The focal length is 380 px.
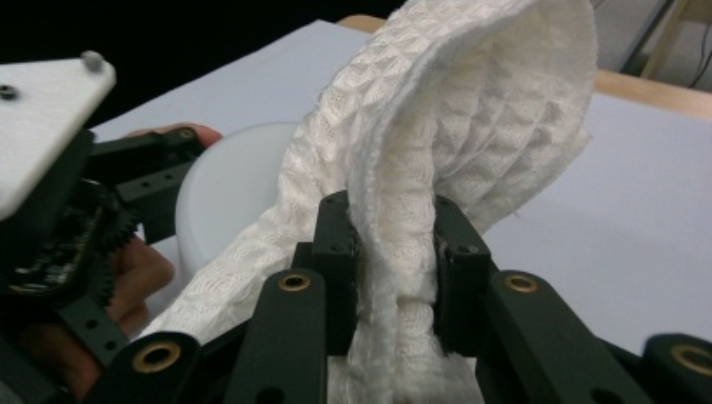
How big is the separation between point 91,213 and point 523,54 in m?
0.157

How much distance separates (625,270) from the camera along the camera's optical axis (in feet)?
0.816

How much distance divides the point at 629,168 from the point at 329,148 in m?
0.308

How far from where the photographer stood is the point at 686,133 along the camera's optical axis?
335 millimetres

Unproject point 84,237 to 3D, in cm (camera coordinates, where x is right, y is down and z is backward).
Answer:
(-9.7, 1.3, -13.3)

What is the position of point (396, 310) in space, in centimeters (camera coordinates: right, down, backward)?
(0.8, 2.3, -7.9)

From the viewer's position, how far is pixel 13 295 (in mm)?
119

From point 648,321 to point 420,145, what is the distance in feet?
0.741

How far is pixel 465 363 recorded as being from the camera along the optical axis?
8.4 cm

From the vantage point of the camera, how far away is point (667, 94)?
402 mm

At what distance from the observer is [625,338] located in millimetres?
219

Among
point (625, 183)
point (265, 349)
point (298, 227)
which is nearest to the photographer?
point (265, 349)

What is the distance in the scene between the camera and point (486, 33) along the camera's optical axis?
0.086 meters

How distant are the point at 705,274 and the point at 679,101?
23.9cm

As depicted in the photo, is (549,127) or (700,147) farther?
(700,147)

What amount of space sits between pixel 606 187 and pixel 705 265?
82 millimetres

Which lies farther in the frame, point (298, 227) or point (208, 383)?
point (298, 227)

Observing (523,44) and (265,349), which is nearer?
(265,349)

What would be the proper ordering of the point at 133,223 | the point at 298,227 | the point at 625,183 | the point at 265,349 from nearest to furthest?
1. the point at 265,349
2. the point at 298,227
3. the point at 133,223
4. the point at 625,183

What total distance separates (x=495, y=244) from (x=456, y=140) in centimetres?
18.6

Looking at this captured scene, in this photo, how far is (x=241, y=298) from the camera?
0.288 feet

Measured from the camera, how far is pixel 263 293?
0.068 metres

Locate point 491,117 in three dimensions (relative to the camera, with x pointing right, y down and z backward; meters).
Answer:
(0.040, -0.025, -0.113)
